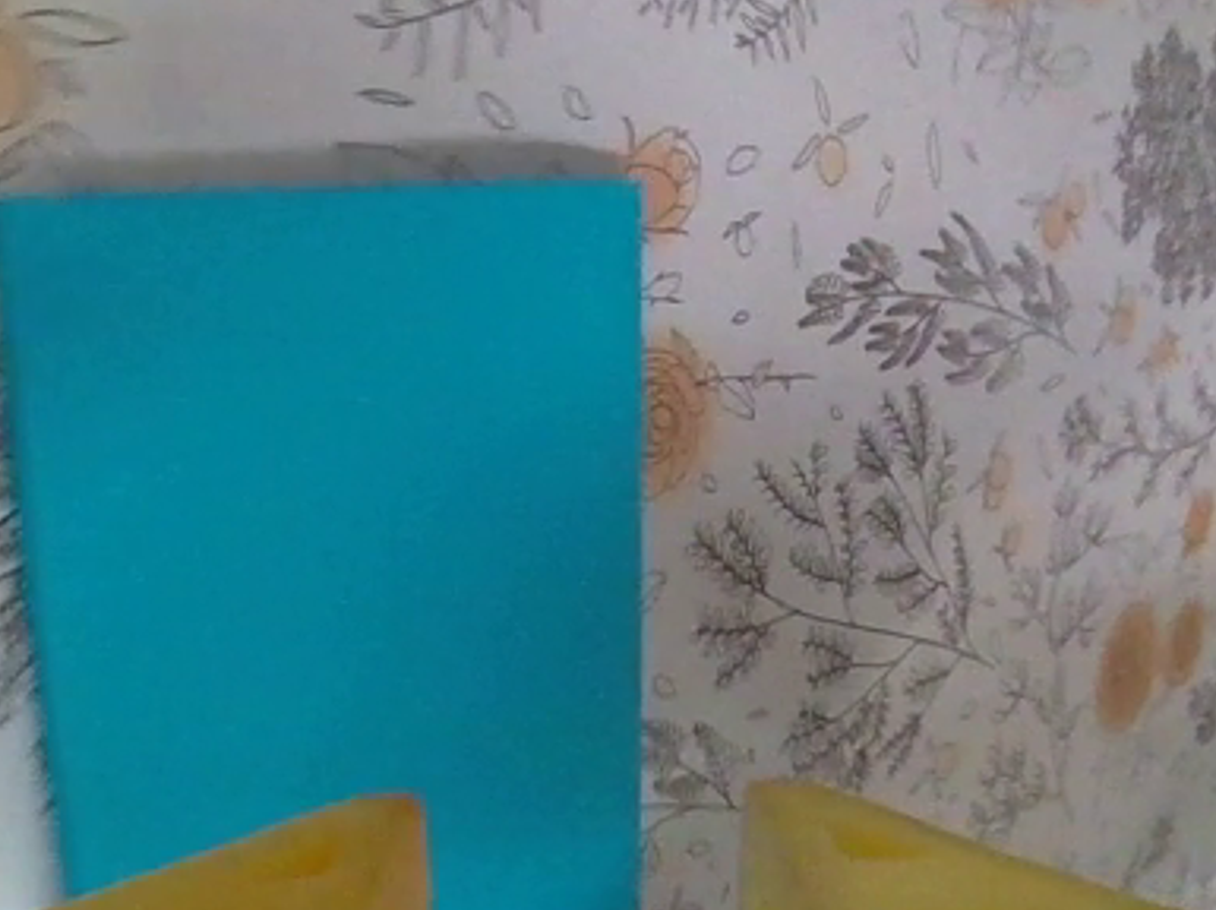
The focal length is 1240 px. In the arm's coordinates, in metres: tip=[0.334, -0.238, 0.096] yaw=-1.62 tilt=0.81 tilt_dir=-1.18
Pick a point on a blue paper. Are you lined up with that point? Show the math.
Blue paper: pixel (323, 424)
Where the gripper would land if lowered straight down: (156, 627)
Offset right in the picture: about 0.022 m
Offset up in the picture: about 0.022 m
Picture right, in the arm's axes = (cos(yaw), sin(yaw)) = (cos(-1.62), sin(-1.62)) = (-0.049, -0.999)
Picture up, in the arm's axes = (-sin(yaw), cos(yaw)) = (0.999, -0.049)
Move = offset right * picture right + offset up * picture up = 0.022 * (-0.049, -0.999) + 0.022 * (0.999, -0.049) = (0.021, -0.023) m
New position = tip + move = (0.334, -0.238) + (0.021, -0.023) = (0.355, -0.261) m
Length of the move = sqrt(0.021^2 + (-0.023)^2) = 0.031 m
Lined up (within 0.02 m)? 0.031 >= 0.02, so no
